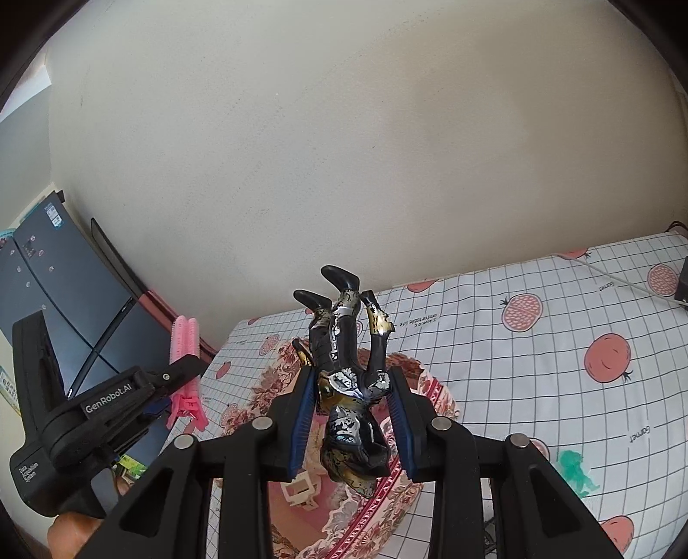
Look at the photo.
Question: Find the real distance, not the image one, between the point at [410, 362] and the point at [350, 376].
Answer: 0.135 meters

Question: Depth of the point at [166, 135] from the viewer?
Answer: 0.503 meters

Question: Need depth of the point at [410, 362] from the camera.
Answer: 0.226 meters

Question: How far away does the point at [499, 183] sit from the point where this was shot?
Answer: 0.360 meters

